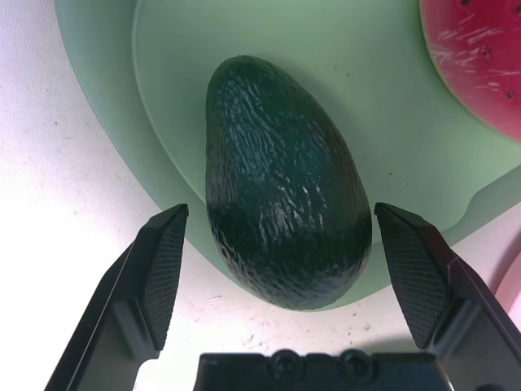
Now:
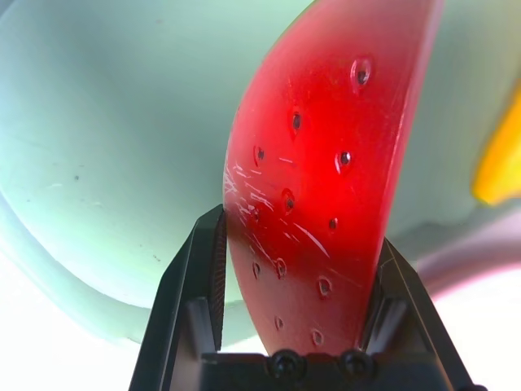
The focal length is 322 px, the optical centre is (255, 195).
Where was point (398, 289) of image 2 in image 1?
on the gripper
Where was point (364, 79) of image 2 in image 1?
out of view
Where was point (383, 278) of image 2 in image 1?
on the gripper
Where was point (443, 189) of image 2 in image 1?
out of view
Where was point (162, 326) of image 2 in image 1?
on the gripper
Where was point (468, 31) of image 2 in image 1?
out of view
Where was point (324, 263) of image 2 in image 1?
out of view
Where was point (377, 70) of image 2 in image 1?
out of view
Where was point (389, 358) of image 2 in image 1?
on the gripper
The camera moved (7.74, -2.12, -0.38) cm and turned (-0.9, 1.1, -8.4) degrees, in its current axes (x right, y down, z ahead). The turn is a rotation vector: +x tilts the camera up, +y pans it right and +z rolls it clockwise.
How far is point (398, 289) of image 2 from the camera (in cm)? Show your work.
Match in image 1: it moves with the camera, so can't triangulate
Estimated depth ≈ 8.7 cm
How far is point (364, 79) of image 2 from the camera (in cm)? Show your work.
Match in image 1: out of view, so can't triangulate
Estimated depth ≈ 6.8 cm
